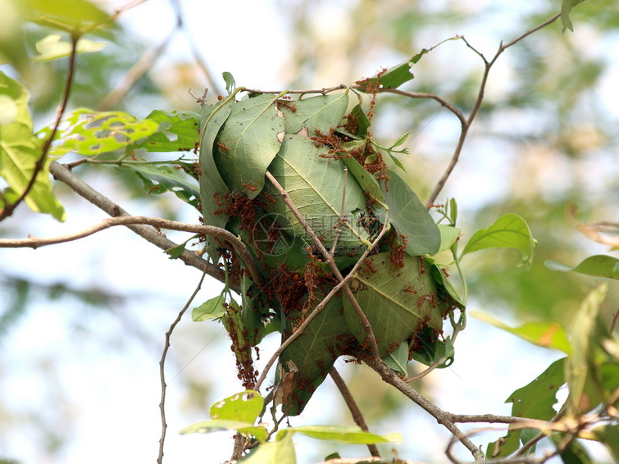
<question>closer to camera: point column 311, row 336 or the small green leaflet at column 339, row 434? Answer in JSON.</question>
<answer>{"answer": "small green leaflet at column 339, row 434"}</answer>
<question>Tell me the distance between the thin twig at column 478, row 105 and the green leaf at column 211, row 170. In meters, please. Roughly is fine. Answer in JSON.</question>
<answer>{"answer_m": 0.18}</answer>
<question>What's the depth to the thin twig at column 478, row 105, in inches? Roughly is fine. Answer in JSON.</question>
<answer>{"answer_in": 22}</answer>
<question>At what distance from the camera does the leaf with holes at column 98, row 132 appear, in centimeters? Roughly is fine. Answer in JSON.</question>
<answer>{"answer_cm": 47}</answer>
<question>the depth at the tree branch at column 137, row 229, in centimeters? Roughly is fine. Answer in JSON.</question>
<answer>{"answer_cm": 50}</answer>
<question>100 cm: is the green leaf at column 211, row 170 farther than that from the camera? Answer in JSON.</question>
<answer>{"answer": false}</answer>
